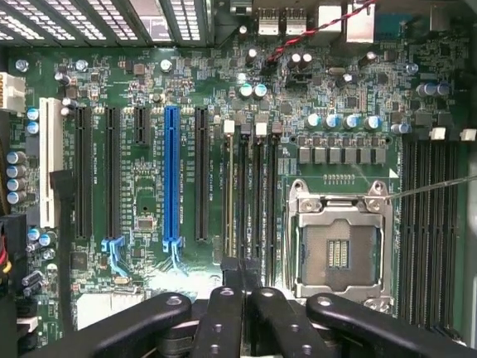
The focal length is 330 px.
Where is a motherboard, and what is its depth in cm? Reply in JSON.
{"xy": [204, 155], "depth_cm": 22.4}
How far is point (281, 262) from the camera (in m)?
0.229
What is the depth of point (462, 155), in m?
0.228
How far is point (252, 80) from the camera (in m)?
0.227
